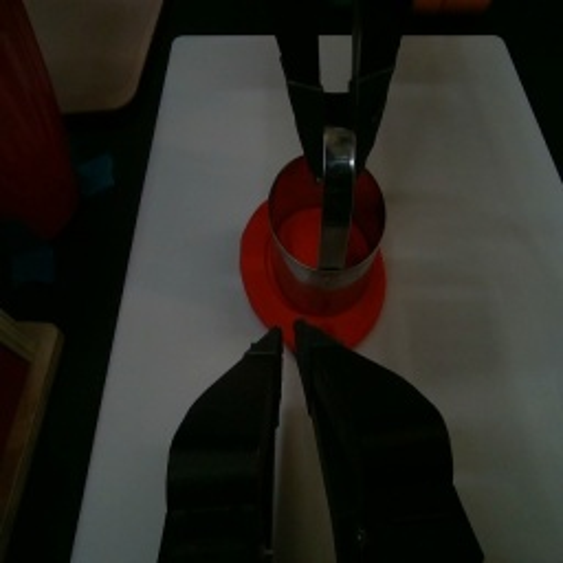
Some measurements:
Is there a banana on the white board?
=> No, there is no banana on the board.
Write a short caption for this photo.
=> Robot grippers working with a metal cutter
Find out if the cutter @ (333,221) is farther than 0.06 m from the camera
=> Yes
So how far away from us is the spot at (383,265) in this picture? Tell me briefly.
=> I'd say 0.181 m.
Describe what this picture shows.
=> In dim light, black gripper jaws reach over a white board where a round metal cutter with a handle sits on a flat red disc, with another black gripper at the handle.
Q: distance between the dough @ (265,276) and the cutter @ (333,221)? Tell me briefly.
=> Roughly 0.050 m.
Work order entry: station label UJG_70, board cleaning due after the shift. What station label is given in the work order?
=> UJG_70
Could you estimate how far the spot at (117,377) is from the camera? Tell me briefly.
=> Roughly 0.167 m.
